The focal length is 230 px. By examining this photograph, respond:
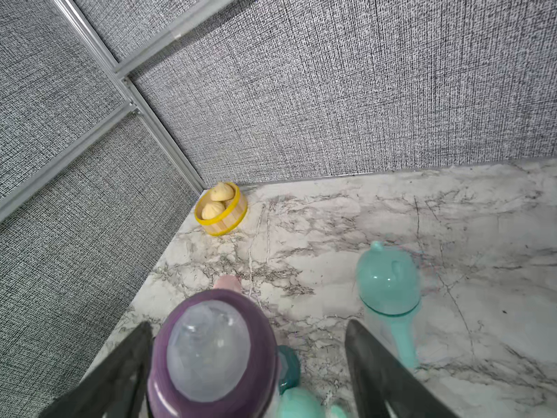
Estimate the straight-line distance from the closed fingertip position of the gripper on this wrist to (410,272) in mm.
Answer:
237

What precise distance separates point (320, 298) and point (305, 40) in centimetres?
49.1

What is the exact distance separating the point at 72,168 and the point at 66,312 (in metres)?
0.377

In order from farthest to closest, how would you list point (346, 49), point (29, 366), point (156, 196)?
1. point (156, 196)
2. point (29, 366)
3. point (346, 49)

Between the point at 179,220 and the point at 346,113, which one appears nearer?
the point at 346,113

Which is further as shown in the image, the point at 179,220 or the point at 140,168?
the point at 179,220

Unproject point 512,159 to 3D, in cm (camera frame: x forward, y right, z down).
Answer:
(49.3, 43.0, -8.7)

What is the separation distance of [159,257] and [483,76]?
0.960m

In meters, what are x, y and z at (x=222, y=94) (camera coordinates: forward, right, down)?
(0.650, -0.162, -0.308)

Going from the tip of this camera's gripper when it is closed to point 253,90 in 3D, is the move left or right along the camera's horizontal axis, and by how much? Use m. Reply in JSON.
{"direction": "left", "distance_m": 0.058}

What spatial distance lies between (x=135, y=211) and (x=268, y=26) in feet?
2.174

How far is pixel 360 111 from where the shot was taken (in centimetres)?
54.5

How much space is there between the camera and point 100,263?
65.9 cm

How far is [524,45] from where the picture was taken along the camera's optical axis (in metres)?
0.385

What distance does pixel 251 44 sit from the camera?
0.528 metres

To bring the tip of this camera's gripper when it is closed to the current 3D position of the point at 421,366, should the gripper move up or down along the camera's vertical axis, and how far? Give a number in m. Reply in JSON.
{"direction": "down", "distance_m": 0.160}

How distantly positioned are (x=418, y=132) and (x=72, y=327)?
984mm

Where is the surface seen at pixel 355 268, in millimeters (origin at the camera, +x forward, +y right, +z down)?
(501, 151, 112)

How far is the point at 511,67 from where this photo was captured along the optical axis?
408 mm

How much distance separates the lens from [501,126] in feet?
1.525

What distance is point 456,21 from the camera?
0.388 meters

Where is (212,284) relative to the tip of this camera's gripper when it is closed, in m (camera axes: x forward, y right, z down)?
(0.516, -0.168, 0.138)

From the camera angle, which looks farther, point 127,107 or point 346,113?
point 127,107

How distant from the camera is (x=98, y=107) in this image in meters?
0.662

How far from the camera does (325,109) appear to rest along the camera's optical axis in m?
0.574

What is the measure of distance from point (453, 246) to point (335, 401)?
1.047 ft

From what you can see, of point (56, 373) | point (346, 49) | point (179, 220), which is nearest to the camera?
point (346, 49)
